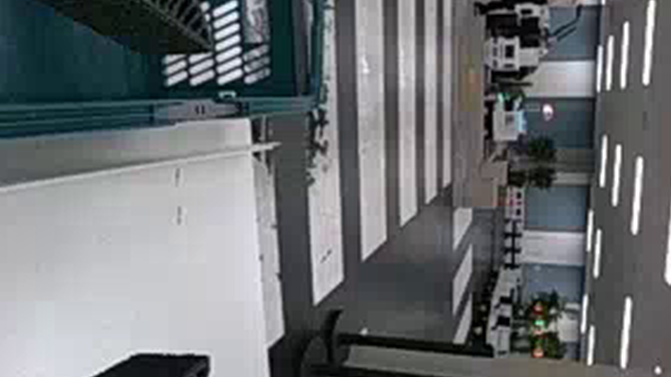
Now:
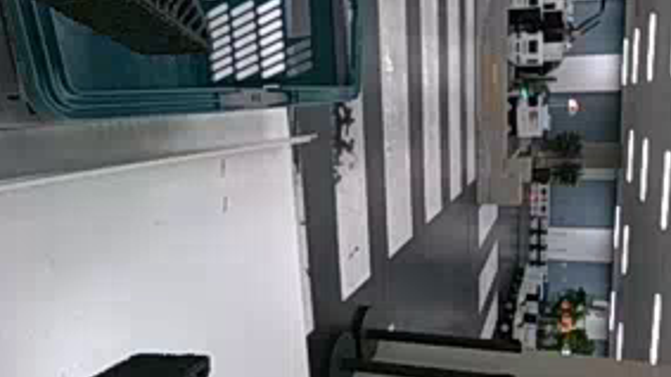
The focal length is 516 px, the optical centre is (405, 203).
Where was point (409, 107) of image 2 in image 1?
[384, 108]
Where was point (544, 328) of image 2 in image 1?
[517, 330]
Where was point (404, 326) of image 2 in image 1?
[376, 330]
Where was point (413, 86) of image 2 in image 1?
[390, 88]
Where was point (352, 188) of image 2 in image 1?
[325, 190]
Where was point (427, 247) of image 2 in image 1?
[401, 250]
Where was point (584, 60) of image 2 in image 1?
[559, 66]
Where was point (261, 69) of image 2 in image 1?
[217, 75]
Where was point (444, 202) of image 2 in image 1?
[419, 205]
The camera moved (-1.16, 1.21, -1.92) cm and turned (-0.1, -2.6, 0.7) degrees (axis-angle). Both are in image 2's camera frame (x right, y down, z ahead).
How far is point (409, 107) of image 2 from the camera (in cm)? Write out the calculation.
Match in image 1: (384, 108)
Lens distortion: small
With the camera's turn undone = (384, 108) rotated by (0.1, 2.6, -0.7) degrees = (406, 107)
Disparity in x = 406 - 409 = -3 px, too small to triangulate
Depth by eye ≈ 366.8 cm
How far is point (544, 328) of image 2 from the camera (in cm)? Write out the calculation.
Match in image 1: (517, 330)
Lens distortion: small
With the camera's turn undone = (517, 330) rotated by (0.1, 2.6, -0.7) degrees = (543, 329)
Disparity in x = 543 - 544 = -1 px, too small to triangulate
Depth by eye ≈ 1036.4 cm
